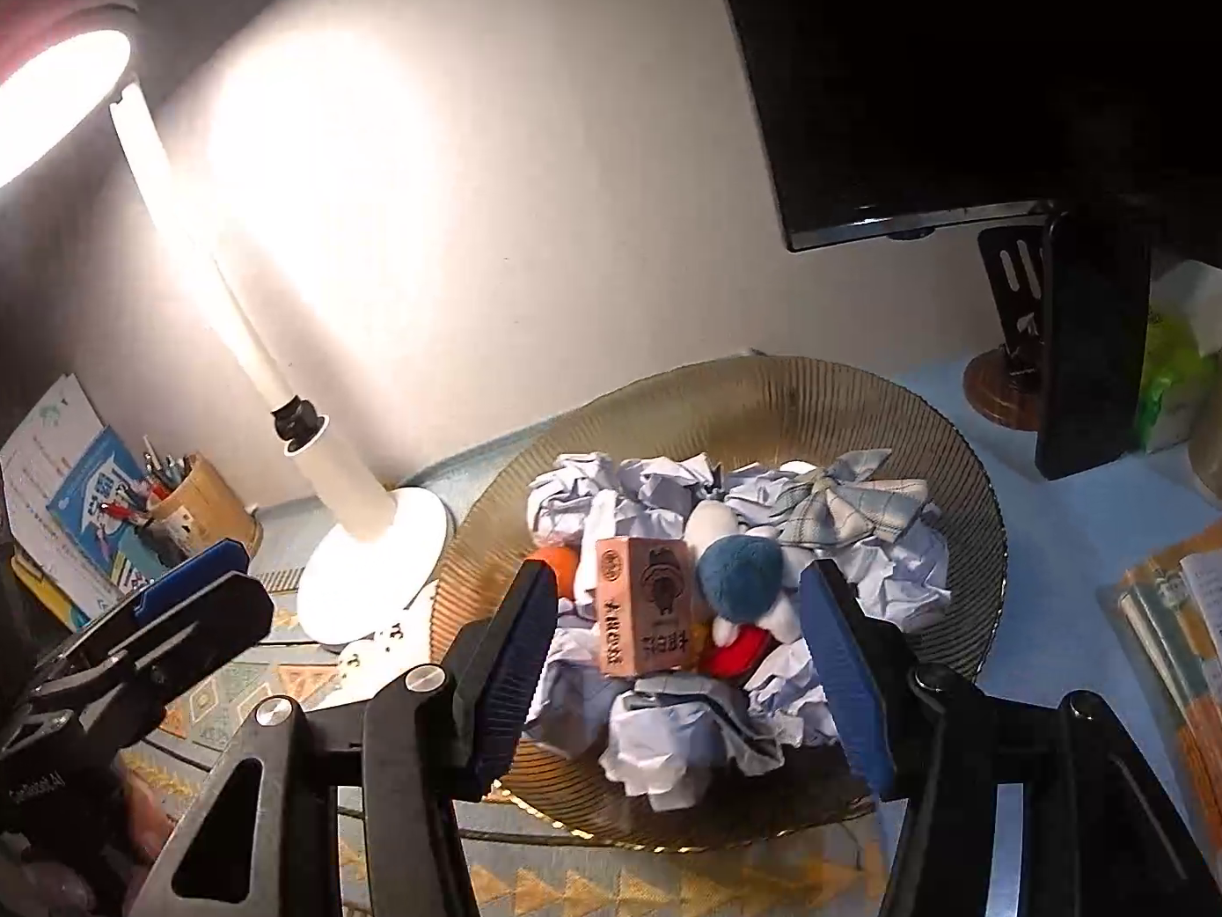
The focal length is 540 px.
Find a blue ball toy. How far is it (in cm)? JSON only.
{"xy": [738, 569], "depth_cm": 20.7}
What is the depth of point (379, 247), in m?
0.325
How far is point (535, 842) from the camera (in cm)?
20.3
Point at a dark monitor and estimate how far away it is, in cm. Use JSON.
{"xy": [998, 53], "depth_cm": 15.7}
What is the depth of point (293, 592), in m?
0.389
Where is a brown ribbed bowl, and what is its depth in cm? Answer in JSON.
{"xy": [738, 410], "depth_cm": 33.8}
